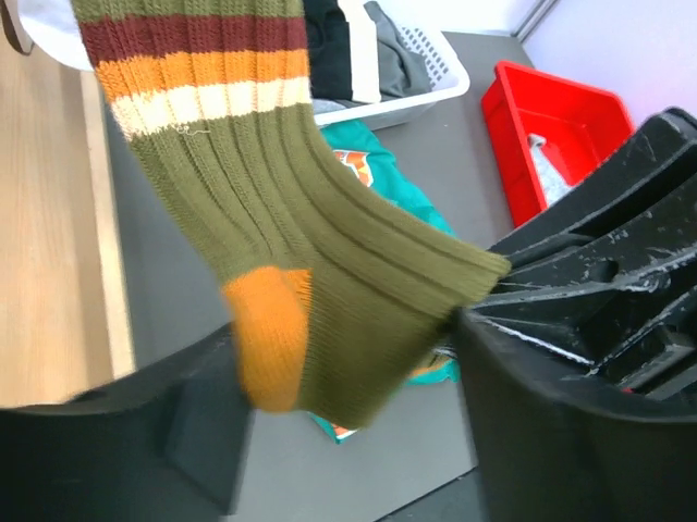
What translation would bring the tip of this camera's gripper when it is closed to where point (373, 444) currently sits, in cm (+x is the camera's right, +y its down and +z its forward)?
(1.9, 17.4, 29.9)

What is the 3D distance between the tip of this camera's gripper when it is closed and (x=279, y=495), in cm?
32.8

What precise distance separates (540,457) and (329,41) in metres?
0.589

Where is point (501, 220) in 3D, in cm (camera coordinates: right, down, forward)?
(22.9, -6.5, 65.9)

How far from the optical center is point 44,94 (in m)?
0.472

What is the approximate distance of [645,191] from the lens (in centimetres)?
13.8

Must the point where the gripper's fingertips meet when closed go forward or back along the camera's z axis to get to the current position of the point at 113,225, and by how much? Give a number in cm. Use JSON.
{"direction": "forward", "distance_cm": 24.5}

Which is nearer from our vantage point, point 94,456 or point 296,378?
point 94,456

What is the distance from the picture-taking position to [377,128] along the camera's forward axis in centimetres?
62.8

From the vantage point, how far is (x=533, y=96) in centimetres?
77.2

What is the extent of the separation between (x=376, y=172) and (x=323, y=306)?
17.10 inches

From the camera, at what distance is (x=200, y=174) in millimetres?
119

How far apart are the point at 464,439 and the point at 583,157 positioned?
0.604 meters

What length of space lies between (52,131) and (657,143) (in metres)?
0.544

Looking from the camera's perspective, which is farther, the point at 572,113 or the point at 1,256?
the point at 572,113

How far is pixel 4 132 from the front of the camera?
1.442 ft

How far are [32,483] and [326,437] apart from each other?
0.415 meters

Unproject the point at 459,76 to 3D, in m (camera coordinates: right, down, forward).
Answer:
(0.149, -0.264, 0.602)

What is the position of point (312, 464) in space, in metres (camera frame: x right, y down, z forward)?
(-0.042, 0.201, 0.418)

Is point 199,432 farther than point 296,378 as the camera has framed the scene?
No

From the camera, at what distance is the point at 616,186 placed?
14.4 centimetres

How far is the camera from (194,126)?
0.381ft

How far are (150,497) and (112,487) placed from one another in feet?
0.038

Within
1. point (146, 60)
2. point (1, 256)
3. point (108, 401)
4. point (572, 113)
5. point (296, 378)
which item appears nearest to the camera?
point (108, 401)

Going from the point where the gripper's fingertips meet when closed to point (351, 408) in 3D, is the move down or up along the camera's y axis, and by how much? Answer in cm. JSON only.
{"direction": "down", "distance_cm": 3.3}

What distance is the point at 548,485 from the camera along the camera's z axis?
7.1cm

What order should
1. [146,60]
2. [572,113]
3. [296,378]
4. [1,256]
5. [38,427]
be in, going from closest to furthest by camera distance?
[38,427] → [146,60] → [296,378] → [1,256] → [572,113]
